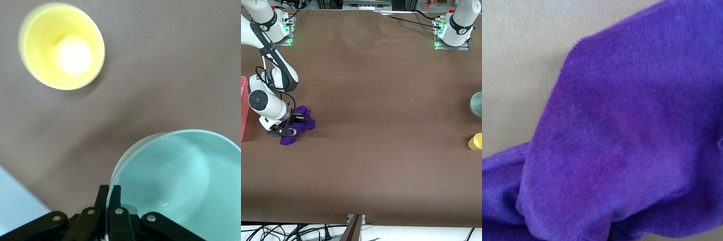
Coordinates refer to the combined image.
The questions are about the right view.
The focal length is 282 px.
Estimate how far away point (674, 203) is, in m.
0.147
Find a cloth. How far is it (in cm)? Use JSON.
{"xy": [623, 159], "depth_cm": 13.2}
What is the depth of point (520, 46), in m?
0.145
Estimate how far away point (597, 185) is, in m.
0.126
